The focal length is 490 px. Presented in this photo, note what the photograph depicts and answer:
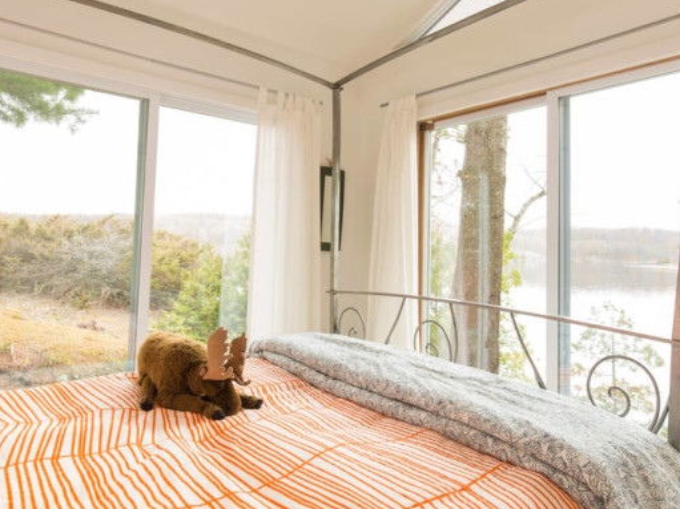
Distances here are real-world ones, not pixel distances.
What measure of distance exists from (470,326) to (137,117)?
2.17 metres

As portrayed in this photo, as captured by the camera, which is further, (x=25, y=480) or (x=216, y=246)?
(x=216, y=246)

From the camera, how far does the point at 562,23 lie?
2.31m

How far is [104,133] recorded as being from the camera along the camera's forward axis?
2566 millimetres

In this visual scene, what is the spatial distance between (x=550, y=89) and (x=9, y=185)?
8.54 ft

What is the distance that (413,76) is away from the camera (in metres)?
3.08

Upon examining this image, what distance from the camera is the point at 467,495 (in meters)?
0.90

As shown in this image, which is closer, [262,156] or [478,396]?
[478,396]

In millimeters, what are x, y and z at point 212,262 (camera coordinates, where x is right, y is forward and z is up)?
(-759, 2928, -48)

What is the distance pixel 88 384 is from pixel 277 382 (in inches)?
23.5

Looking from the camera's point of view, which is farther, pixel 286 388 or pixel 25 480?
pixel 286 388

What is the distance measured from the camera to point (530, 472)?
102 cm

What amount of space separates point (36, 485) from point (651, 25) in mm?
2494

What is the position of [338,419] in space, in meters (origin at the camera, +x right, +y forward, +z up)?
(0.00, 1.33, -0.45)

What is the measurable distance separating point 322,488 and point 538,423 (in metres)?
0.51

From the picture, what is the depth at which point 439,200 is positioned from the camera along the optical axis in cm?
303

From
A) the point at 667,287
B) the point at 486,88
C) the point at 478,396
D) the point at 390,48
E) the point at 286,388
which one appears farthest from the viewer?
the point at 390,48

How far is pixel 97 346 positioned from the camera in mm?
2533

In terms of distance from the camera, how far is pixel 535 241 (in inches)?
99.4

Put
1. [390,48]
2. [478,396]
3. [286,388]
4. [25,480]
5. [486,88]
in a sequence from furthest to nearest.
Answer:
[390,48], [486,88], [286,388], [478,396], [25,480]

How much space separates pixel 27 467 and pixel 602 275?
226cm

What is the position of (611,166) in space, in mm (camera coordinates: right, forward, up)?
(1237, 2264, 400)

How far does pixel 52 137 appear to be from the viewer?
242 centimetres
